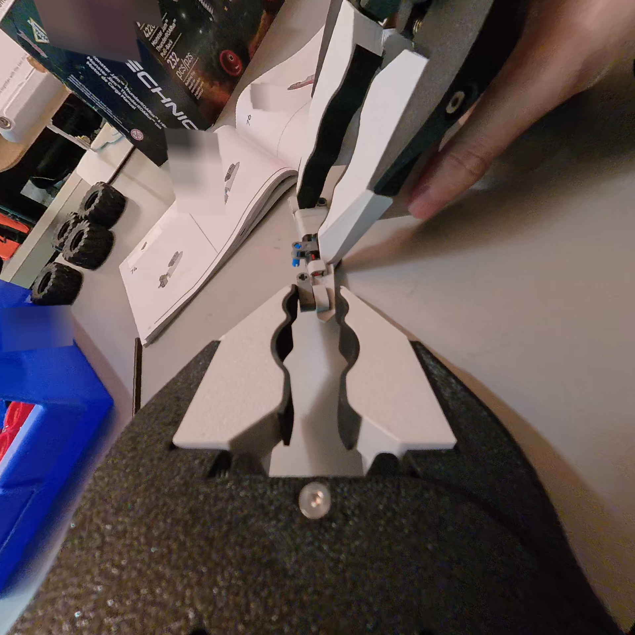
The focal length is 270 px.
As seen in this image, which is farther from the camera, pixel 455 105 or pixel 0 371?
pixel 0 371

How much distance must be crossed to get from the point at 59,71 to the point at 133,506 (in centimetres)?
37.6

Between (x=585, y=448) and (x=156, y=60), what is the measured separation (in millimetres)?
403

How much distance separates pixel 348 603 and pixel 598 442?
0.114 m

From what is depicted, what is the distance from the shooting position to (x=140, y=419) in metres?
0.069

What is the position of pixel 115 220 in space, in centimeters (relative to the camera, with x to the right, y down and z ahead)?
(-25.5, -12.2, 33.6)

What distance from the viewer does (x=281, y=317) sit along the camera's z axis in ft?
0.354

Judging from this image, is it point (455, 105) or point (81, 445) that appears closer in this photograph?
point (455, 105)

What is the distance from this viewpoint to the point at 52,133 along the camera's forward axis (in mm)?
1211

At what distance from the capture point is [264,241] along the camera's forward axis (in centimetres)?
20.7

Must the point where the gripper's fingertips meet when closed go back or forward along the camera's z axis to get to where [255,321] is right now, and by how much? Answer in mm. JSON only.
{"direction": "back", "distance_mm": 47}

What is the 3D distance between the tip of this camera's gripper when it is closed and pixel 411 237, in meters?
0.063

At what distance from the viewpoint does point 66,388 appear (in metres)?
0.206

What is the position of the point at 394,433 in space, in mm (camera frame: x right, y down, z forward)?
(19, 29, 65)

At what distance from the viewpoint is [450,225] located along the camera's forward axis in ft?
0.479

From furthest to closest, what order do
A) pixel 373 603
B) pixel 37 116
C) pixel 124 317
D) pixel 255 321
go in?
pixel 37 116
pixel 124 317
pixel 255 321
pixel 373 603

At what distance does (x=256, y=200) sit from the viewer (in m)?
0.202

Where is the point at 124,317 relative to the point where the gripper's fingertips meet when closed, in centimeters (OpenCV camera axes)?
(-19.0, 1.4, 11.0)

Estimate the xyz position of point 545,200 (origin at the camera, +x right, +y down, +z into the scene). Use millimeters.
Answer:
(110, -56, 129)

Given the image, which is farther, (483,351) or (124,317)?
(124,317)

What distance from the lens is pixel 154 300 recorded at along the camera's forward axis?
0.793 feet

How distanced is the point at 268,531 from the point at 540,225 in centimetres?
16.2

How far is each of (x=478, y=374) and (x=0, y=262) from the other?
2.657 metres

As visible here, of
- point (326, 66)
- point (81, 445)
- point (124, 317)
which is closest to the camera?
point (326, 66)

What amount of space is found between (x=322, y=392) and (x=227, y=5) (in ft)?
1.279

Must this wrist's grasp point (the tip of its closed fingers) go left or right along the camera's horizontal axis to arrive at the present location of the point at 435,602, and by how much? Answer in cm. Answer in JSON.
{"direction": "right", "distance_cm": 1.7}

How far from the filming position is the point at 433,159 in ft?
0.373
